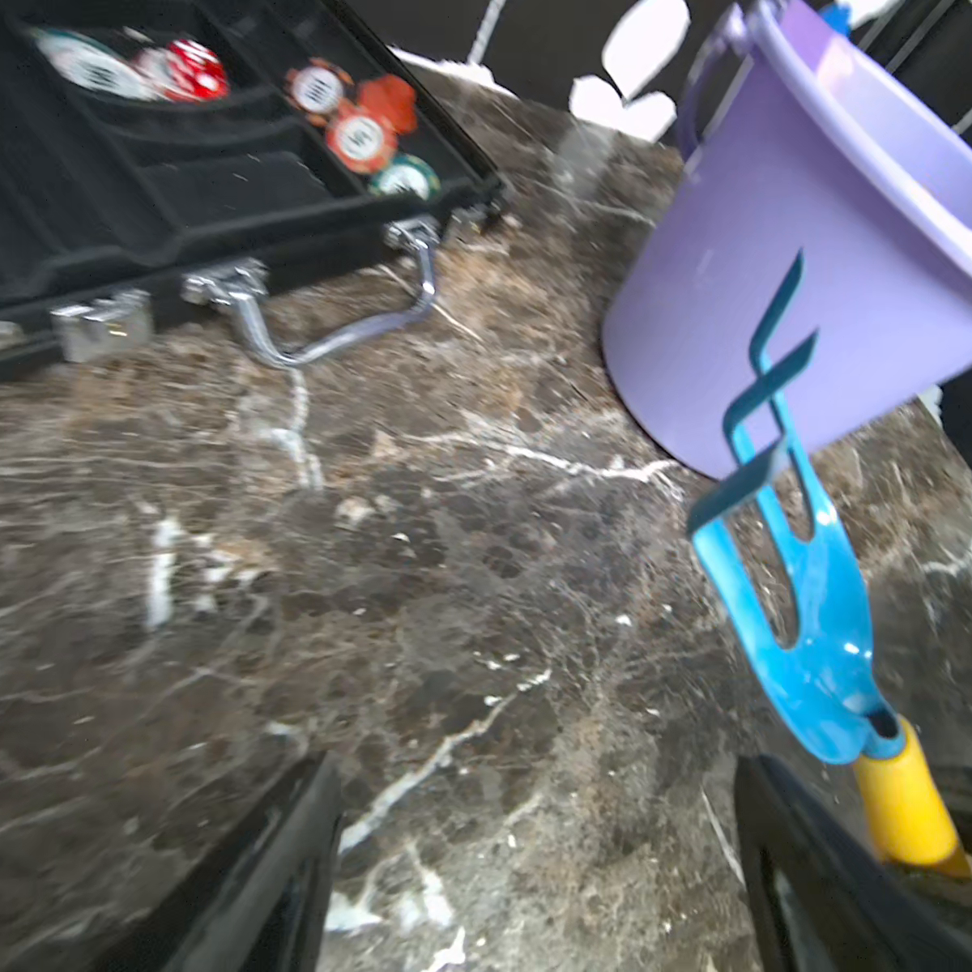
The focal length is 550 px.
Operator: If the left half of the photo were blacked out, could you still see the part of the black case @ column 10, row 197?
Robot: no
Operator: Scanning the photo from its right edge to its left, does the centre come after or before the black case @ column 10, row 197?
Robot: before
